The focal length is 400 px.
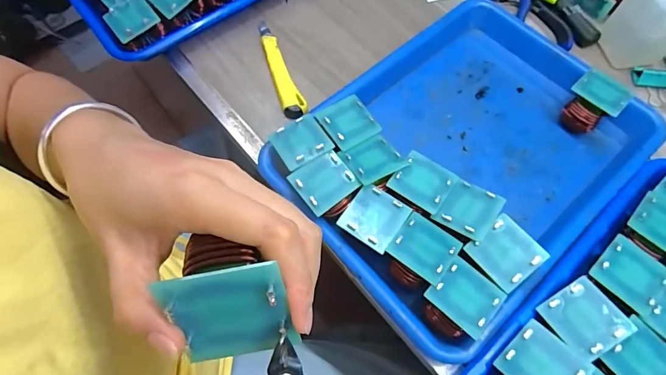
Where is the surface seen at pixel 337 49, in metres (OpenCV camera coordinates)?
(0.005, -0.160, 0.464)

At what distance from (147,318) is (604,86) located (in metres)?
0.438

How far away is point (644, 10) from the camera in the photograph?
0.418 m

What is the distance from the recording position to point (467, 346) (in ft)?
0.993

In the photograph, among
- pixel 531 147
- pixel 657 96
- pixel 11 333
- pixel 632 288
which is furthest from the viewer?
pixel 657 96

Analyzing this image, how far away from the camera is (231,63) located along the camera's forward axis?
18.03 inches

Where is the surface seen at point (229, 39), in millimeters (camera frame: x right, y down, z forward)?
(-123, -175, 473)

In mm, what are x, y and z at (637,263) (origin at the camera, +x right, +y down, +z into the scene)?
(237, 60, 312)

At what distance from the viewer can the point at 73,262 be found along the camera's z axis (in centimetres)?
22.3

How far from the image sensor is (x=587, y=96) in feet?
1.271

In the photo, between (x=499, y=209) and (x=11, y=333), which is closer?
(x=11, y=333)

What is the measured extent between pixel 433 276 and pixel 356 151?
0.126 m

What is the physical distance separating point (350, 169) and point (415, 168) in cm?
5.7

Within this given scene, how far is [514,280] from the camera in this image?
1.003 ft

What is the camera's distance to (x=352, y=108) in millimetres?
374

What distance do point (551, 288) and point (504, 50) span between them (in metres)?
0.285

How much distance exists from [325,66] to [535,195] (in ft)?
0.849

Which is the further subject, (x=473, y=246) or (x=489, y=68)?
(x=489, y=68)

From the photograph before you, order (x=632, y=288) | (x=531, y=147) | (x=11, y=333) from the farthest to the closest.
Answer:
(x=531, y=147) > (x=632, y=288) > (x=11, y=333)

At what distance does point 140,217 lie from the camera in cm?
15.8

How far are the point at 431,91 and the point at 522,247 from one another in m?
0.204

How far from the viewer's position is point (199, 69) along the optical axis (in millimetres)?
461
